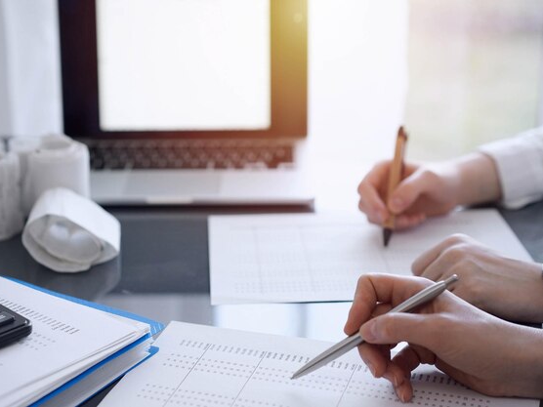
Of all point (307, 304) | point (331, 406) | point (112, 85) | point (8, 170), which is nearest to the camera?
point (331, 406)

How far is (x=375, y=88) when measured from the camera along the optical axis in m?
1.76

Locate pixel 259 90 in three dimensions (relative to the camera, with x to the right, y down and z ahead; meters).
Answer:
(-0.02, -0.18, 1.20)

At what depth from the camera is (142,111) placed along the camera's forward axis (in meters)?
1.19

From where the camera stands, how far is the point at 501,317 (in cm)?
74

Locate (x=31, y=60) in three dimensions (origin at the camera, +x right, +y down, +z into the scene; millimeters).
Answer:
(-425, -255, 1320)

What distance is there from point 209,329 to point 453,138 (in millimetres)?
1874

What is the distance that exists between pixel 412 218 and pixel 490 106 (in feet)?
5.23

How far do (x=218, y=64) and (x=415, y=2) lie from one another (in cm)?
126

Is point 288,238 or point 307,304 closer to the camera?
point 307,304

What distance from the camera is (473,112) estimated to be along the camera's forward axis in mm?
2480

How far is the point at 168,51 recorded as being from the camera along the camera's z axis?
118cm

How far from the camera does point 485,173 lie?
1108 millimetres

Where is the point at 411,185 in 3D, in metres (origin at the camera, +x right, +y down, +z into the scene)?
(0.19, -0.02, 1.02)

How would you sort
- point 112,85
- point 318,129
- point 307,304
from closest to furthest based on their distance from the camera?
point 307,304
point 112,85
point 318,129

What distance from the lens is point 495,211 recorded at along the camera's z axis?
1086mm

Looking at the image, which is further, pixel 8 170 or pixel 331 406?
pixel 8 170

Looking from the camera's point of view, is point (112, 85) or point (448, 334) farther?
point (112, 85)

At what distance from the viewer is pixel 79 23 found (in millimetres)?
1168

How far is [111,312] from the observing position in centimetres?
72

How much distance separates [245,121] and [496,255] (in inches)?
21.0

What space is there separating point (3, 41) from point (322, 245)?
658 mm

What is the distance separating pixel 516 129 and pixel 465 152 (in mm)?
224
